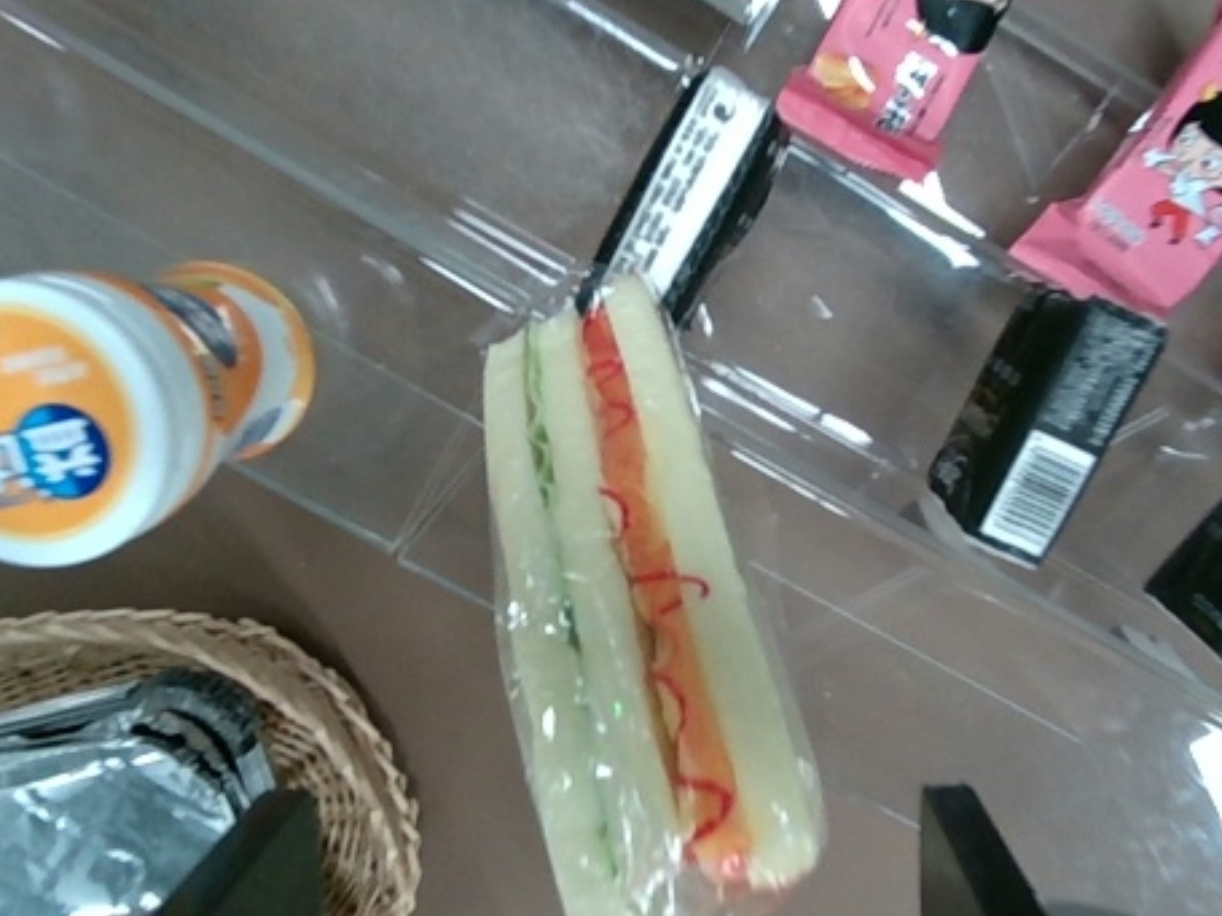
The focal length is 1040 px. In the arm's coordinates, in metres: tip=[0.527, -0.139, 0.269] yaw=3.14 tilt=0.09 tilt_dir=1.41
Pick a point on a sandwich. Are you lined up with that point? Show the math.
Sandwich: at (637, 643)
Going straight down, the gripper lands at: (648, 660)
Error right in the picture ~ -0.002 m
Error up in the picture ~ 0.003 m
Picture right, in the arm's axes = (cos(yaw), sin(yaw)) = (cos(3.14), sin(3.14)) = (-1.000, 0.002)
Picture up, in the arm's axes = (-sin(yaw), cos(yaw)) = (-0.002, -1.000)
Move = error right * picture right + error up * picture up = -0.002 * (-1.000, 0.002) + 0.003 * (-0.002, -1.000) = (0.002, -0.003) m
Target = tip + move = (0.527, -0.139) + (0.002, -0.003) = (0.529, -0.142) m
Length of the move = sqrt(0.002**2 + (-0.003)**2) = 0.004 m
Lined up (within 0.02 m)? 0.004 < 0.02, so yes
